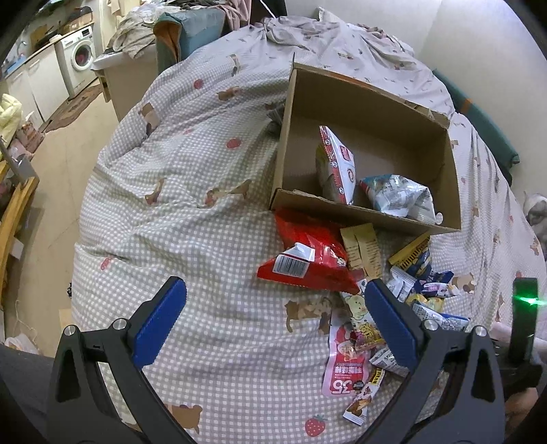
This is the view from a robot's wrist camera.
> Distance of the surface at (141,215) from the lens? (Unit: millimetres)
about 242 mm
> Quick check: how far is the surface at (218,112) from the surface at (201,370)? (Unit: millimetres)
about 405 mm
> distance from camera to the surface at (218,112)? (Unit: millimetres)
about 356 mm
